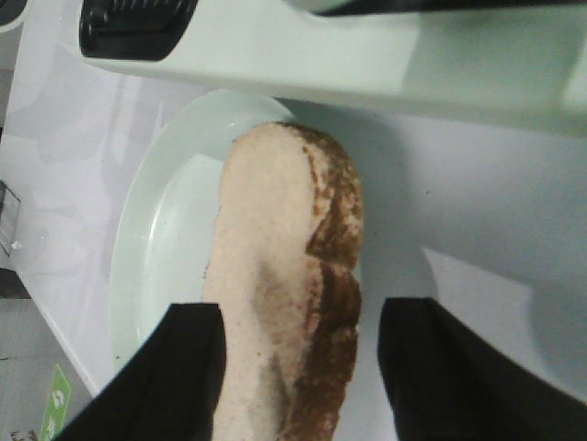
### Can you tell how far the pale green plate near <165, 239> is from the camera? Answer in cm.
About 27.3 cm.

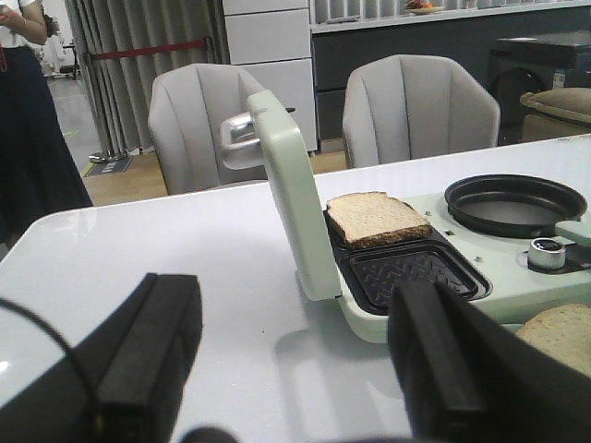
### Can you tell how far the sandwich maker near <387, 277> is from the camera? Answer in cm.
About 49.1 cm.

